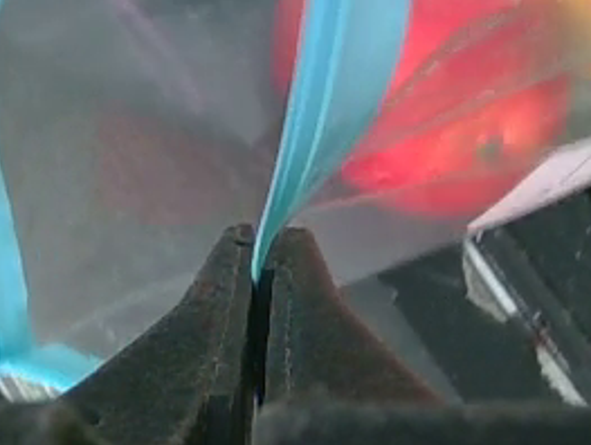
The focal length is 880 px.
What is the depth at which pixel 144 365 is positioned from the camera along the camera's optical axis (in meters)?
0.09

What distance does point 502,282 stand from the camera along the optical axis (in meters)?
0.40

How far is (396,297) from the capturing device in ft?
1.46

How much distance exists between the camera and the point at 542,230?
37.8 centimetres

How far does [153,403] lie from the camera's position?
0.08 metres

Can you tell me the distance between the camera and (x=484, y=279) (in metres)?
0.41

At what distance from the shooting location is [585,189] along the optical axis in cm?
35.8

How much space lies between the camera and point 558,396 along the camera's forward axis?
0.41 meters

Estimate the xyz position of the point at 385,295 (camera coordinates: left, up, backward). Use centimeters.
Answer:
(-4.5, -3.6, -45.0)

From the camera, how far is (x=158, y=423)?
0.230 ft
